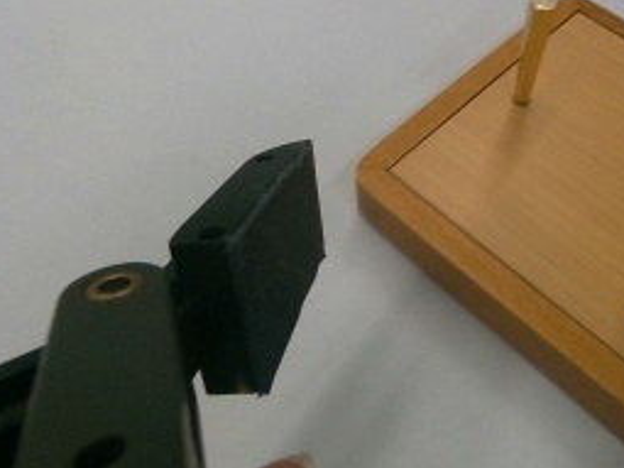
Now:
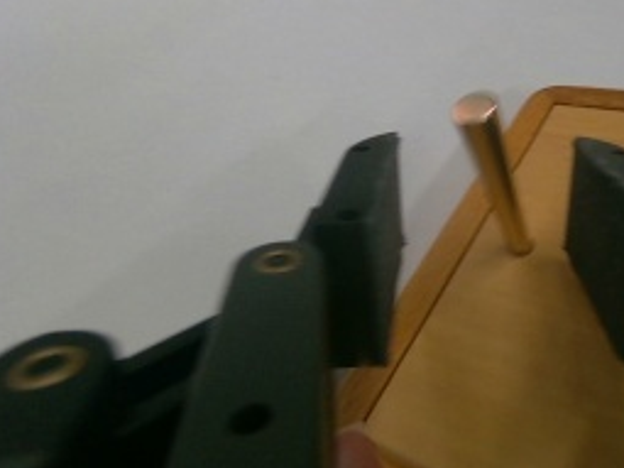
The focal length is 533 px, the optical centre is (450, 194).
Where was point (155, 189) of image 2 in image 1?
[259, 61]
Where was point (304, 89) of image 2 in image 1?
[357, 5]
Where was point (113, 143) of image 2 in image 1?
[235, 37]
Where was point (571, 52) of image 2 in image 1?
out of view
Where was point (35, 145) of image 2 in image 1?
[190, 39]
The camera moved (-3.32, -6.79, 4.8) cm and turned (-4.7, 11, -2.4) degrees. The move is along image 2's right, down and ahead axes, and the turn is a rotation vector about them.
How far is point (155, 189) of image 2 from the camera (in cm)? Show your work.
Match in image 1: (259, 61)
Lens distortion: small
With the camera's turn undone = (259, 61) rotated by (4.7, -11, 2.4) degrees = (134, -13)
Disparity in y = -13 - 189 = -202 px
Pixels from centre = -13 - 194 = -207 px
Depth = (focal length * move down - pixels from centre * move ahead) / disparity = (533 * (-6.79) - (-207) * 4.8) / (-202) = (-3619.07 - (-993.6)) / (-202) = -2625.47 / (-202) = 13.0 cm
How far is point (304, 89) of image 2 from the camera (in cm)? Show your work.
Match in image 1: (357, 5)
Lens distortion: small
With the camera's turn undone = (357, 5) rotated by (4.7, -11, 2.4) degrees = (251, -64)
Disparity in y = -64 - 89 = -153 px
Pixels from centre = -64 - 194 = -258 px
Depth = (focal length * move down - pixels from centre * move ahead) / disparity = (533 * (-6.79) - (-258) * 4.8) / (-153) = (-3619.07 - (-1238.4)) / (-153) = -2380.67 / (-153) = 15.6 cm
